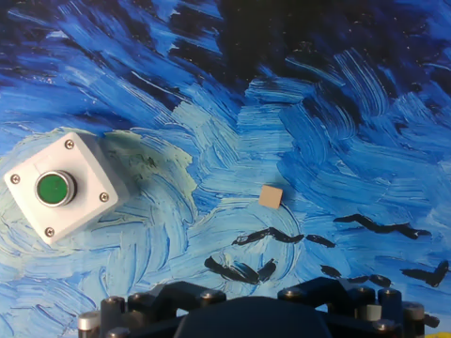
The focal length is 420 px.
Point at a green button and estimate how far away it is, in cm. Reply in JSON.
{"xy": [53, 188], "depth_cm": 32.6}
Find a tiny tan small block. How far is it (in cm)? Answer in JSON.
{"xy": [270, 200], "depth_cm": 39.5}
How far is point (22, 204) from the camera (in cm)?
33.5
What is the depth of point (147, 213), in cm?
40.8
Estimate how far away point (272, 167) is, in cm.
41.1
